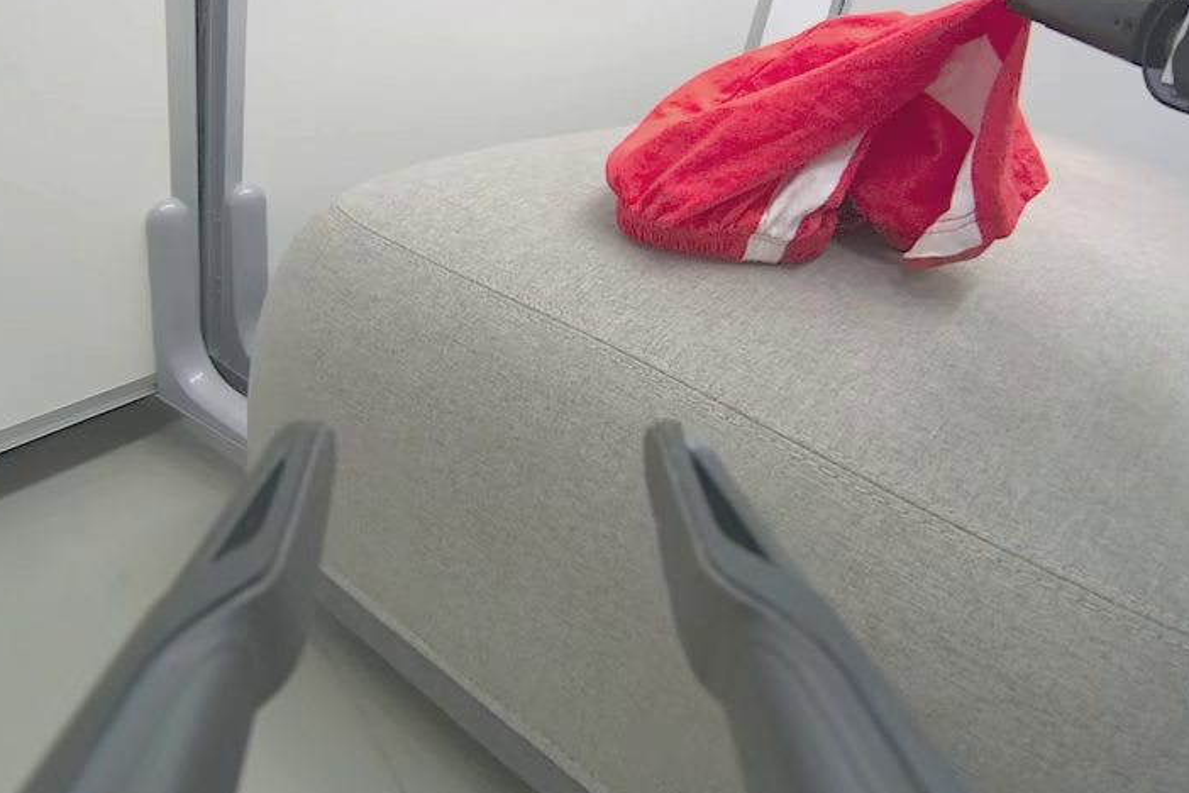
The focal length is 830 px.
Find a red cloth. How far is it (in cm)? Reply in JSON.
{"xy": [861, 112], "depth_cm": 37.2}
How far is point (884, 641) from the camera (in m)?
0.30
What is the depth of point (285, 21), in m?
0.71
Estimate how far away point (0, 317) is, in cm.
61.6
